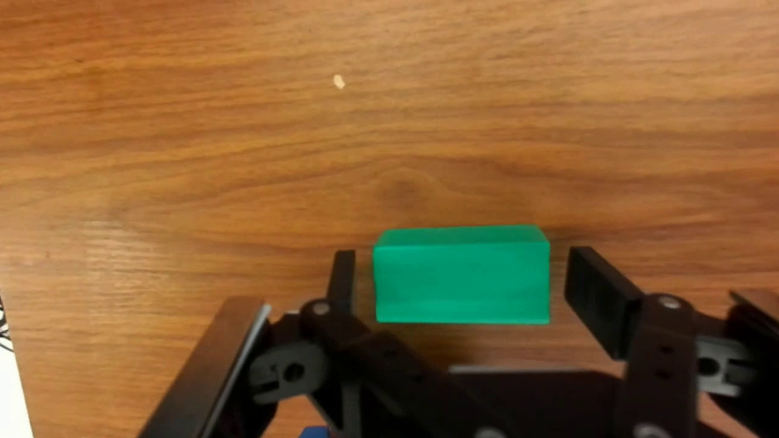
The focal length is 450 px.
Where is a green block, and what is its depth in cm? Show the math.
Location: (464, 274)
Opposite edges: (374, 274), (549, 274)
Apparent span = 549 − 374 = 175 px
True span ≈ 6.0 cm
Distance = focal length × true span ÷ apparent span = 450 × 6.0 ÷ 175 = 15.4 cm
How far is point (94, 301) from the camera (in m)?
0.222
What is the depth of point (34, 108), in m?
0.208
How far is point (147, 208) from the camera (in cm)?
20.7
